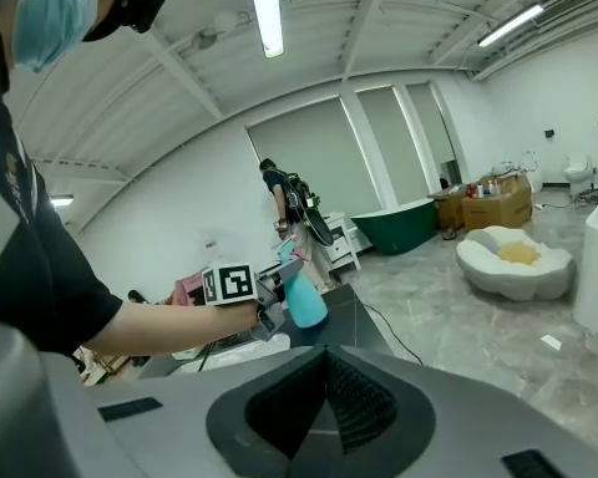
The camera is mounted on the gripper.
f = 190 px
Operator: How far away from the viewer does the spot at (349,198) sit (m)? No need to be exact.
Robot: 2.9 metres.
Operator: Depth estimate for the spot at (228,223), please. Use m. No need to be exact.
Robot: 2.9 metres.
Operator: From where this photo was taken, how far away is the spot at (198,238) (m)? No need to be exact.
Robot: 2.9 metres.
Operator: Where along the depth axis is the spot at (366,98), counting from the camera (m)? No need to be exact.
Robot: 2.6 metres.
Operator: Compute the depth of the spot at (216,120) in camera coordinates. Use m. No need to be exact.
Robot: 2.5 metres.
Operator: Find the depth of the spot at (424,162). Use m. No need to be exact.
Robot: 2.7 metres.
